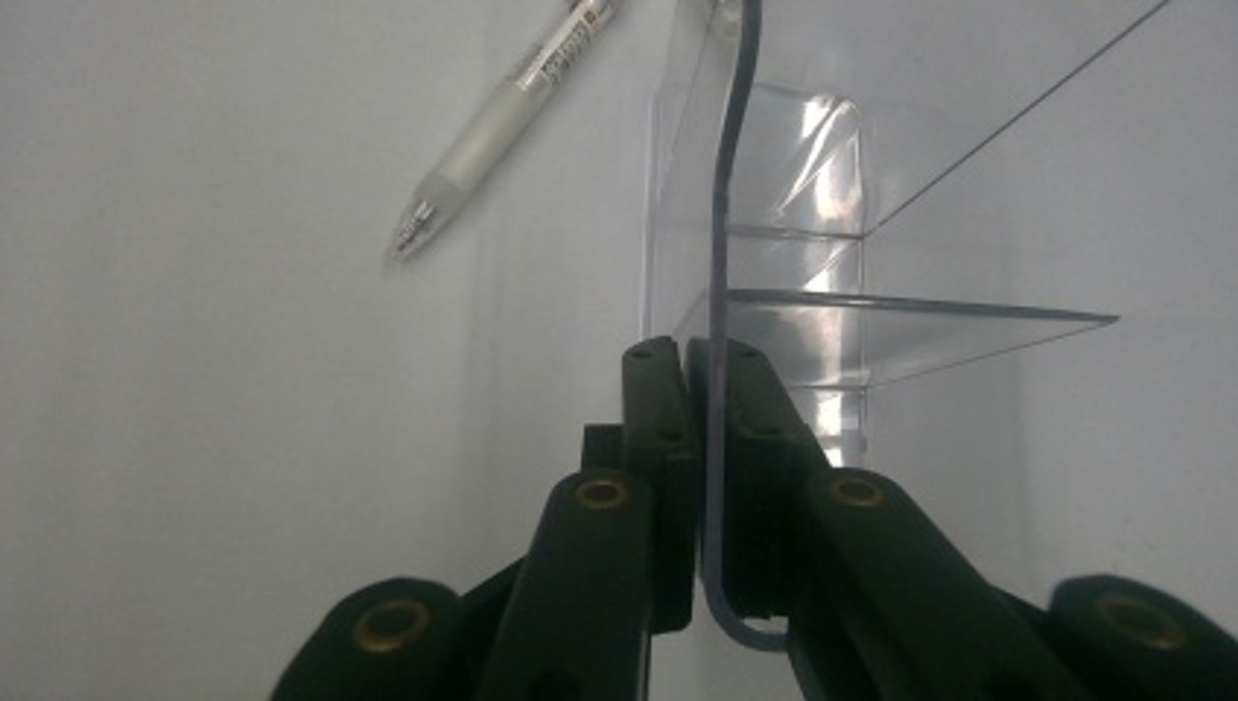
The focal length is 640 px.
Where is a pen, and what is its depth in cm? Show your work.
Position in the image: (512, 103)
Edge pixels: (479, 108), (516, 137)
Apparent size = √((516 − 479)² + (137 − 108)²) = 47 px
Actual size ≈ 1.3 cm
Distance from the camera = focal length × actual size / apparent size = 640 × 1.3 / 47 = 17.7 cm
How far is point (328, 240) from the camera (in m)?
0.165
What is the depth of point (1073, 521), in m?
0.170
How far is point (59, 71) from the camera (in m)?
0.166
